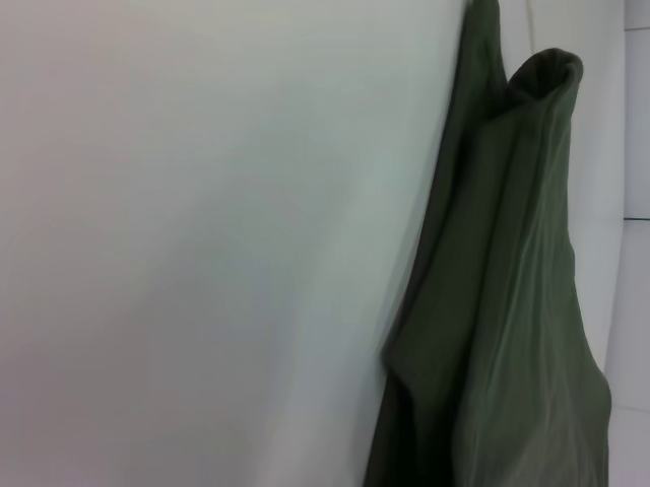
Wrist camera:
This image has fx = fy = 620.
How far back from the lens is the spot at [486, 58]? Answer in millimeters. Around 262 mm.
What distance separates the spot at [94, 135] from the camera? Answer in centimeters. The spot at [94, 135] sits about 9.5 cm away.
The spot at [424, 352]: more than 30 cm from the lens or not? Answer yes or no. no
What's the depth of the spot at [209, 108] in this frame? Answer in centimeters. Depth: 11.4 cm.
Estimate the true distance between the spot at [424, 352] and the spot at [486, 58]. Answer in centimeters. The distance is about 13.2 cm.
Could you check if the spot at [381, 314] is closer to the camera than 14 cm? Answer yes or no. no
